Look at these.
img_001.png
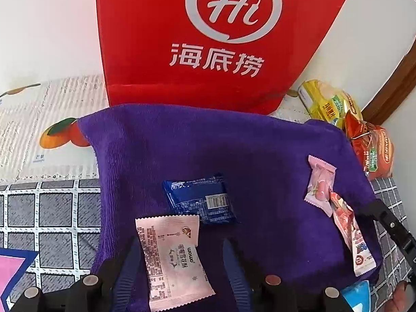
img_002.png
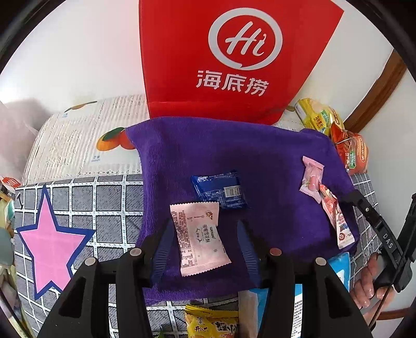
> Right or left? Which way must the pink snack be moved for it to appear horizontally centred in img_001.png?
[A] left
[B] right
A
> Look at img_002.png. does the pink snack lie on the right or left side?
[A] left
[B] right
B
